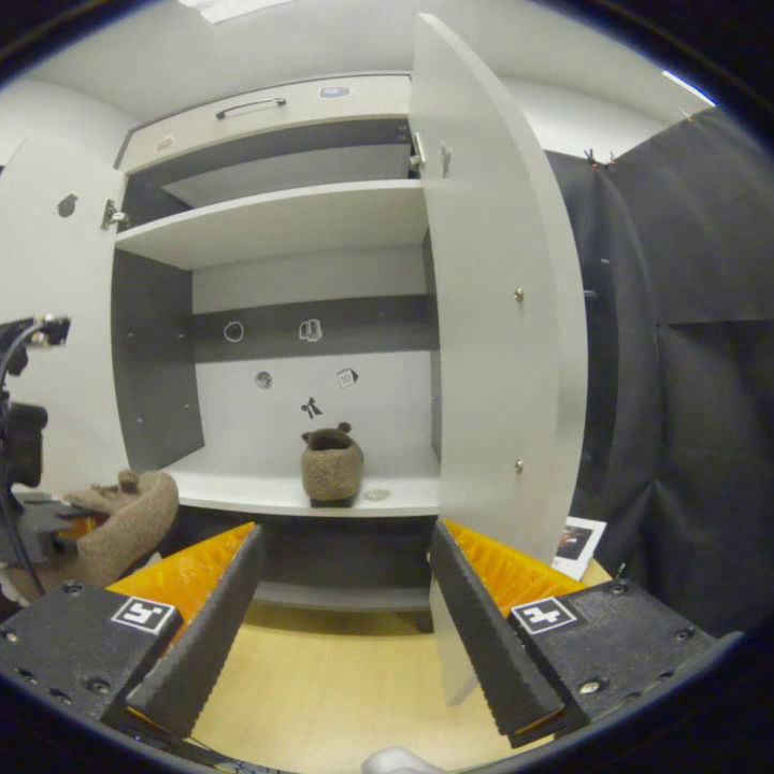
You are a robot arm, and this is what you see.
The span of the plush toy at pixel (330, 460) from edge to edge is 8 centimeters.
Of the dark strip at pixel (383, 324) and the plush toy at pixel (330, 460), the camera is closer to the plush toy.
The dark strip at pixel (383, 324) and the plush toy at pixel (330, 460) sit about 35 centimeters from each other.
